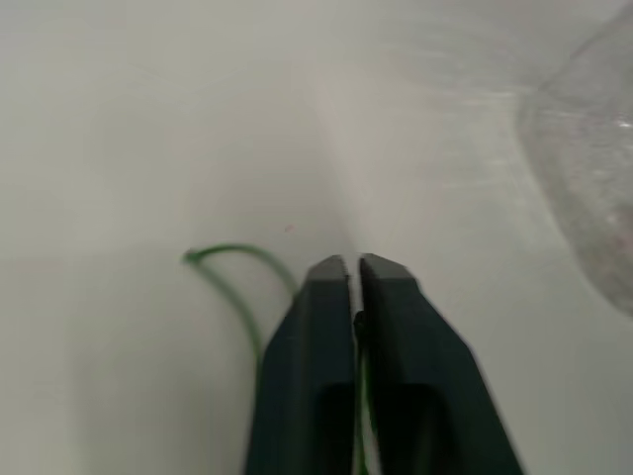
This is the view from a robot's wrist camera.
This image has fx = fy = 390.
shallower of the bare green stem near (234, 247) and the spot at pixel (328, 169): the bare green stem near (234, 247)
the spot at pixel (97, 350) depth from viewpoint: 10 centimeters
the spot at pixel (109, 393) range from camera: 10 centimeters
camera depth of the spot at pixel (95, 393): 10 centimeters
line length the spot at pixel (97, 350) to the bare green stem near (234, 247): 5 centimeters
